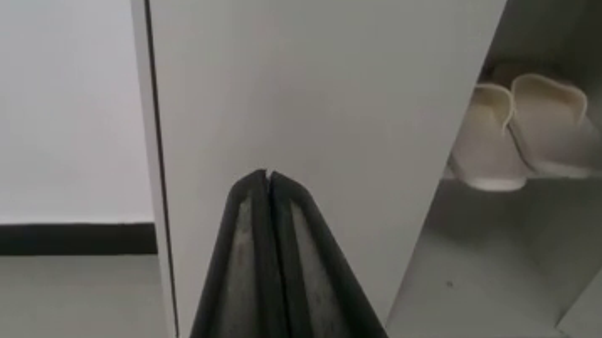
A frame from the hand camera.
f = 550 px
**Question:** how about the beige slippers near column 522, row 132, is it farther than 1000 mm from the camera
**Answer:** No.

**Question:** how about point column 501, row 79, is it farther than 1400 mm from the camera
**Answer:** No.

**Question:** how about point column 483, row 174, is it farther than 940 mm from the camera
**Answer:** No.

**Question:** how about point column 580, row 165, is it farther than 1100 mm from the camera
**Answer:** No.

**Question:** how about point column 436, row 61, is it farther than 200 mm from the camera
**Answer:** Yes.

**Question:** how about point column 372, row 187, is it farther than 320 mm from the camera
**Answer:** Yes.

